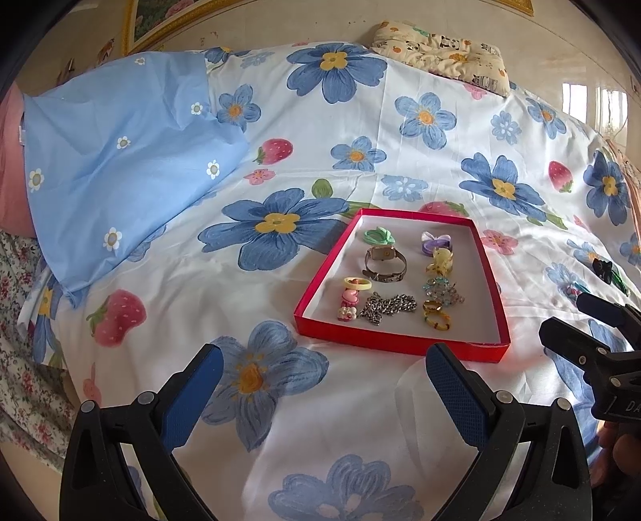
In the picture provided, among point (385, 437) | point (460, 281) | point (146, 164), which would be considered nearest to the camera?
point (385, 437)

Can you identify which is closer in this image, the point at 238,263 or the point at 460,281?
the point at 460,281

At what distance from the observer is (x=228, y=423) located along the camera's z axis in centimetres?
17.7

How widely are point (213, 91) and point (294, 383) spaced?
2.882 ft

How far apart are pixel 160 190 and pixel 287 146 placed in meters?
0.380

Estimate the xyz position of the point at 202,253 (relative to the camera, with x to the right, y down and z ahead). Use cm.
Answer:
(-20.1, -3.3, 37.2)

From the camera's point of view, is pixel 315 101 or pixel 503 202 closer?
pixel 503 202

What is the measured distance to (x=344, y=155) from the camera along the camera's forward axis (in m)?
0.612

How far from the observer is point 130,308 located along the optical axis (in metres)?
0.271

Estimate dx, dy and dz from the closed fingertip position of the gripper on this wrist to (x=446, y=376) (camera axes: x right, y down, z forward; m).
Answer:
(0.050, 0.007, -0.045)

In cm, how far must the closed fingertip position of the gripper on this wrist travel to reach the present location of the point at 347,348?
9.6

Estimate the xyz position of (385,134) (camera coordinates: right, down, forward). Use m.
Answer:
(0.164, -0.377, 0.580)

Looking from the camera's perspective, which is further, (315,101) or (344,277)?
(315,101)

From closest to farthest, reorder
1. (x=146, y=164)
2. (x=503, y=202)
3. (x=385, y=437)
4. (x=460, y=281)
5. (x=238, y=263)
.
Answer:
(x=385, y=437) → (x=460, y=281) → (x=238, y=263) → (x=146, y=164) → (x=503, y=202)

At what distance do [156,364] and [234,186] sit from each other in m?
0.480

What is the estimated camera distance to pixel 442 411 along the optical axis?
15.0cm

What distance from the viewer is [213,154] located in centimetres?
54.9

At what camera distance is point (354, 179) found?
0.557 meters

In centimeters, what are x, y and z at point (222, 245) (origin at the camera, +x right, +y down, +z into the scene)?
(-17.2, -4.9, 39.1)

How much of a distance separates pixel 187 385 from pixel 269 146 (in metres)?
0.734

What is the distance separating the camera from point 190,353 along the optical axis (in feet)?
0.764

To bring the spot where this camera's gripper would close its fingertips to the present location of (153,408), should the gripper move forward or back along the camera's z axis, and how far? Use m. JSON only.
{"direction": "back", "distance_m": 0.076}

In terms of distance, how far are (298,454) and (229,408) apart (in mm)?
79

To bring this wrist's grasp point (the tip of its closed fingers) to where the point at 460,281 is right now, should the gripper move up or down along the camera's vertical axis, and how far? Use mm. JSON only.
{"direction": "up", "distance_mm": 25}

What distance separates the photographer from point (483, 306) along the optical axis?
249 millimetres

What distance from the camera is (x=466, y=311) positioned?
24.9cm

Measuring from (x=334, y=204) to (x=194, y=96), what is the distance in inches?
25.12
